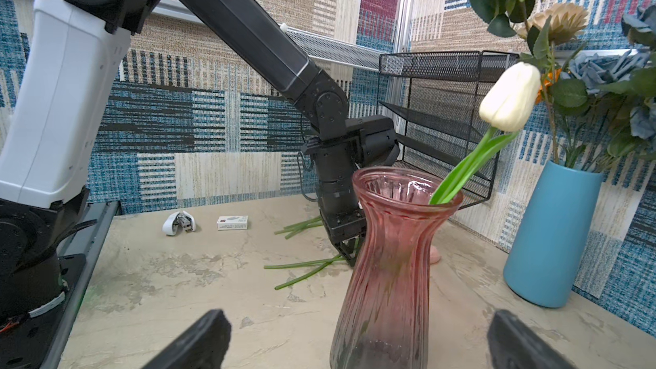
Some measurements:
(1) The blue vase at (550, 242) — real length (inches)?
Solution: Measured end to end, the blue vase at (550, 242) is approximately 8.2 in.
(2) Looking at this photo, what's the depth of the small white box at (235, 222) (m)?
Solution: In this image, the depth of the small white box at (235, 222) is roughly 0.567 m.
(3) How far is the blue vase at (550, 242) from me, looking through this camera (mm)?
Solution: The camera is separated from the blue vase at (550, 242) by 421 mm.
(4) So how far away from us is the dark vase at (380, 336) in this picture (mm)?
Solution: Relative to the camera, the dark vase at (380, 336) sits at a depth of 249 mm.
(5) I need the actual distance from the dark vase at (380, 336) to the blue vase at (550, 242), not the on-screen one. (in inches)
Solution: A string stretched from the dark vase at (380, 336) to the blue vase at (550, 242) would measure 12.9 in.
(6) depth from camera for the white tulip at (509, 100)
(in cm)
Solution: Measured from the camera, the white tulip at (509, 100) is 18.8 cm away.
